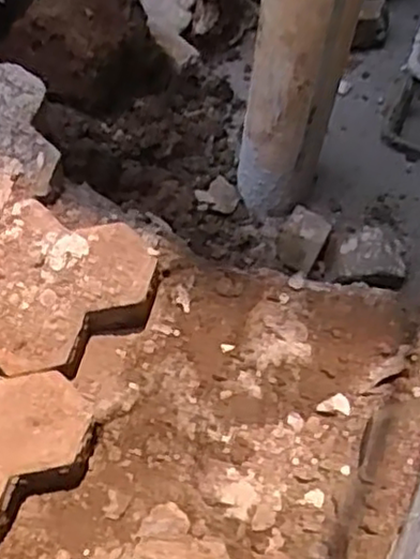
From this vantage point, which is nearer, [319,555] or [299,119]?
[319,555]

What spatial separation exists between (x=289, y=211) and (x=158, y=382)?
0.497 meters

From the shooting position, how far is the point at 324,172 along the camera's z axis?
124.8 cm

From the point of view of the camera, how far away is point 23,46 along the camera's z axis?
114.6cm

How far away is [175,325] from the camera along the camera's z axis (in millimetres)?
793

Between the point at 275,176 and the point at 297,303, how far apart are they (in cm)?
33.0

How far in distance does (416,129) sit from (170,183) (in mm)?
403

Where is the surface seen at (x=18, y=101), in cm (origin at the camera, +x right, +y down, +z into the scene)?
(-22.1, -20.4, 84.3)

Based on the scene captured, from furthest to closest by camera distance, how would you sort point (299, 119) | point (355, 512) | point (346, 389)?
point (299, 119) → point (346, 389) → point (355, 512)

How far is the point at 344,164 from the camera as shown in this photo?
126.0 cm

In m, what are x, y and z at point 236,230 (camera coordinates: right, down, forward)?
(0.038, -0.073, 1.149)

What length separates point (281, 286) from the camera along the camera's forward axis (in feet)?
2.650

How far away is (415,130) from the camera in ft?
4.027

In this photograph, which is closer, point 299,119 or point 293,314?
point 293,314

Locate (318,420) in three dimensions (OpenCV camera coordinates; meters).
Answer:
(0.106, 0.141, 0.737)

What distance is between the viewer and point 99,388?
0.741 meters

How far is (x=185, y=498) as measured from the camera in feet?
2.297

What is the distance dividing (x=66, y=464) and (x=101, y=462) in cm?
6.6

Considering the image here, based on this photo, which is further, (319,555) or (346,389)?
(346,389)

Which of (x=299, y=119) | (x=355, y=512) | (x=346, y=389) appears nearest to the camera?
(x=355, y=512)

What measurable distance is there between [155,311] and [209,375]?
0.094 metres

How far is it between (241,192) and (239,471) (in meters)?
0.543

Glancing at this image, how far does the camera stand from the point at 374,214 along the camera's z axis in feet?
3.888
